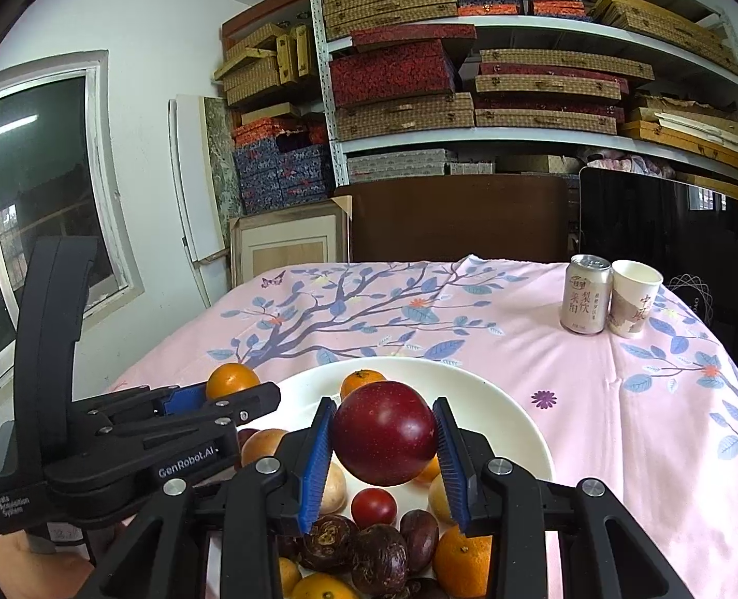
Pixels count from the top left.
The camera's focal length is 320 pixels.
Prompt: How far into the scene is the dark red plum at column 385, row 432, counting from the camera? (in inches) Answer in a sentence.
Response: From the lens, the dark red plum at column 385, row 432 is about 3.7 inches away.

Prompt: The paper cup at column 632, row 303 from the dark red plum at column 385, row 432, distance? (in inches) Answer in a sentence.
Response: Measured in 3D, the distance from the paper cup at column 632, row 303 to the dark red plum at column 385, row 432 is 14.3 inches.

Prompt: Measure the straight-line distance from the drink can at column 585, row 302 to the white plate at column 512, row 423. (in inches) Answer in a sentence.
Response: A straight line from the drink can at column 585, row 302 to the white plate at column 512, row 423 would be 8.3 inches long.

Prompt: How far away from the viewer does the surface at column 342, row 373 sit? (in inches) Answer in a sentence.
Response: In this image, the depth of the surface at column 342, row 373 is roughly 11.6 inches.

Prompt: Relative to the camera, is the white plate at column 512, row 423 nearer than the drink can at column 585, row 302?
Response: yes

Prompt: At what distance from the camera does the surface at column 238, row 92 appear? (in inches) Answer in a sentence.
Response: The scene depth at the surface at column 238, row 92 is 49.4 inches.

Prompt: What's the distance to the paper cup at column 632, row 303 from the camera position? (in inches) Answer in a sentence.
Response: Seen from the camera, the paper cup at column 632, row 303 lies at a depth of 11.2 inches.

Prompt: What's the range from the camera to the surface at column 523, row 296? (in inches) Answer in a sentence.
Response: Measured from the camera, the surface at column 523, row 296 is 17.5 inches away.

